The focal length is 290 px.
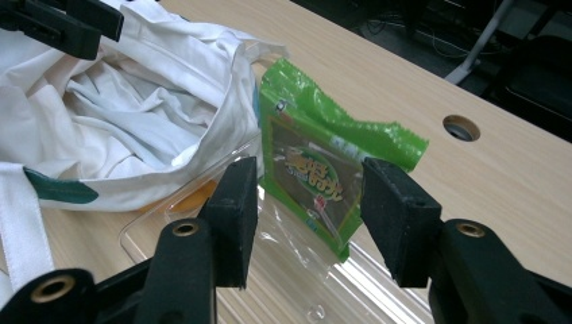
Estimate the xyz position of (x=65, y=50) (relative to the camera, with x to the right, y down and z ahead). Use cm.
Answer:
(-14.9, -7.5, 19.7)

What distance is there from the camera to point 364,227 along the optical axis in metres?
0.30

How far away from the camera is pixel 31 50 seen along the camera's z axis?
0.33m

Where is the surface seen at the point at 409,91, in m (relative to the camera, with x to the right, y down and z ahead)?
(0.183, -0.104, 0.432)

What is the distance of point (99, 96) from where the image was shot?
13.75 inches

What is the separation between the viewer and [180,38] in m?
0.33

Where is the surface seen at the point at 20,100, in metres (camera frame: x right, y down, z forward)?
(-0.265, -0.061, 0.292)

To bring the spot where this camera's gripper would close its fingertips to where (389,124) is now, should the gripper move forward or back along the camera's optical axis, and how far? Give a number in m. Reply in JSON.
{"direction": "forward", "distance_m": 0.049}

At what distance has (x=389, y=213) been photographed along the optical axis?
0.08 m

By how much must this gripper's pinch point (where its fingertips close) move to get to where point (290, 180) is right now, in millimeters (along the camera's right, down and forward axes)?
(-5, 8, 126)

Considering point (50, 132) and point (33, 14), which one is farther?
point (50, 132)

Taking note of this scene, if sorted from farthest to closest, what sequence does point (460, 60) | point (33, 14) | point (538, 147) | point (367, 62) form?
1. point (460, 60)
2. point (367, 62)
3. point (538, 147)
4. point (33, 14)

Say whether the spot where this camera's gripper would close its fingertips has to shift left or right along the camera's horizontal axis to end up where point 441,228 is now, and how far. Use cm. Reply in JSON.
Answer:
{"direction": "right", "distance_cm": 2.9}

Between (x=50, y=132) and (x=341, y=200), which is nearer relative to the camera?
(x=341, y=200)

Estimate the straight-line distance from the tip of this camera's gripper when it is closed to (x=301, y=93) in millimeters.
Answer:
96

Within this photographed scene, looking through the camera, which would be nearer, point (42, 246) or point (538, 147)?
point (42, 246)

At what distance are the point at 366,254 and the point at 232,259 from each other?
234mm

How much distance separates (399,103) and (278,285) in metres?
0.30

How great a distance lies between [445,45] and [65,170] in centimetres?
192.4

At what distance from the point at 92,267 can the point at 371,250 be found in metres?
0.26

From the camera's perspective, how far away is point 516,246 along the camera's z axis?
0.29 m

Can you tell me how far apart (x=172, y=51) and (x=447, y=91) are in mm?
390

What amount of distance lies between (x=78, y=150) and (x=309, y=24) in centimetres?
41.3

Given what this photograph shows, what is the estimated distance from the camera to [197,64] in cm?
32.1

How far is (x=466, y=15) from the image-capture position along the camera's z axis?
5.819 feet

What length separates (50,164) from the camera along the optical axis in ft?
0.88

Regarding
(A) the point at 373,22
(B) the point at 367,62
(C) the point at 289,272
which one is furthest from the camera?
(A) the point at 373,22
